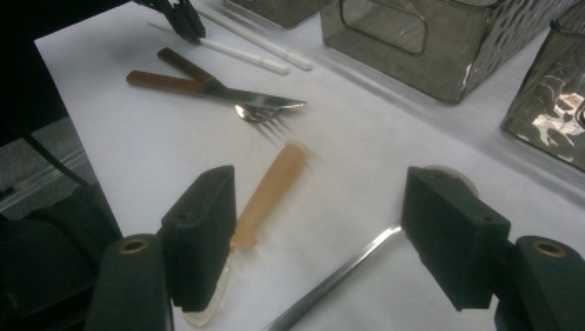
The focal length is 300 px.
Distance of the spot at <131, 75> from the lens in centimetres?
31.6 cm.
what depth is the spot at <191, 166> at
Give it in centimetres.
23.6 cm.
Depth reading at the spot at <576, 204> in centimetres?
17.2 cm.
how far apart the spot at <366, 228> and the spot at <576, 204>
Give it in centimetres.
12.0 cm.
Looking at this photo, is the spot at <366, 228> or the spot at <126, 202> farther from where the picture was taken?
The spot at <126, 202>.
